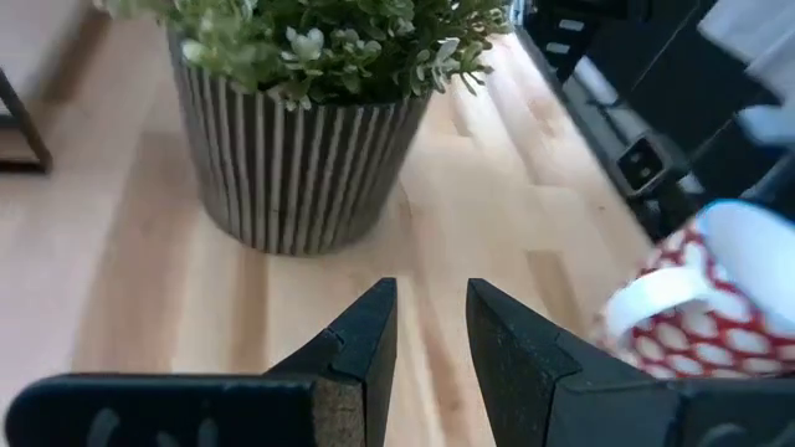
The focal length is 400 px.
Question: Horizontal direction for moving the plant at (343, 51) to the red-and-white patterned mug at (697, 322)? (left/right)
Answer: right

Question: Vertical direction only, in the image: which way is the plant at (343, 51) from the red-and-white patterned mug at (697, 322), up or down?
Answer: up

